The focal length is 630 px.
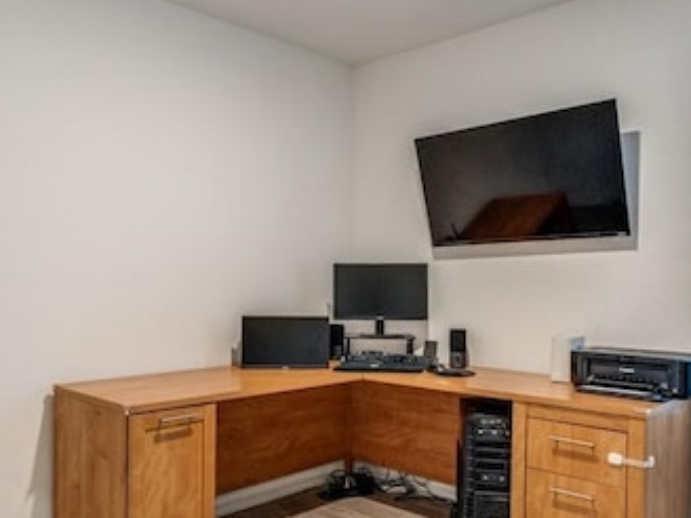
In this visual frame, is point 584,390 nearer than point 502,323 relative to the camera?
Yes

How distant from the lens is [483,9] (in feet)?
10.1

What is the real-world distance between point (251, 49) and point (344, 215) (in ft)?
3.51

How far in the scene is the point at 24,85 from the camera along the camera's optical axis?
8.36 ft

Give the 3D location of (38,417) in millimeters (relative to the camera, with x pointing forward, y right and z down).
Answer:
(2495, -1231, 644)

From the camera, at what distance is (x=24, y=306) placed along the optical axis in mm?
2481

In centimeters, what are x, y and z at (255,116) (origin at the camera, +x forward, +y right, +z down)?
(338, -47, -74)

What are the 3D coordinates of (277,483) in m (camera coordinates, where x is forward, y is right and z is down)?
(3.33, -0.37, 1.22)

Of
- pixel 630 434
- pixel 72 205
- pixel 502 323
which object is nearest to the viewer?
pixel 630 434

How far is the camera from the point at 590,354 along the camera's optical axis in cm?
244

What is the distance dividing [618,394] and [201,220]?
79.7 inches

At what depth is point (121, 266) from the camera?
2.79 metres

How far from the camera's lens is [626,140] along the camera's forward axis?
275 cm

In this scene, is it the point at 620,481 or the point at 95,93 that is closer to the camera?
the point at 620,481

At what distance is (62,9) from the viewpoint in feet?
8.79

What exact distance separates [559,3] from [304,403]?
2.36 metres

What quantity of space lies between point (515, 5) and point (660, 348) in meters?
1.70

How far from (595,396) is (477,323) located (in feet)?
3.22

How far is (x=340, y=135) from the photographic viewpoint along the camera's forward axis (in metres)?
3.83

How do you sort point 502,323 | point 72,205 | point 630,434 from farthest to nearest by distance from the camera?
point 502,323 > point 72,205 > point 630,434

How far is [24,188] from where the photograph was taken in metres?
2.52

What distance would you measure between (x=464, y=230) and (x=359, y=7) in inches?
47.0

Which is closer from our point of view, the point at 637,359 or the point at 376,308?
the point at 637,359
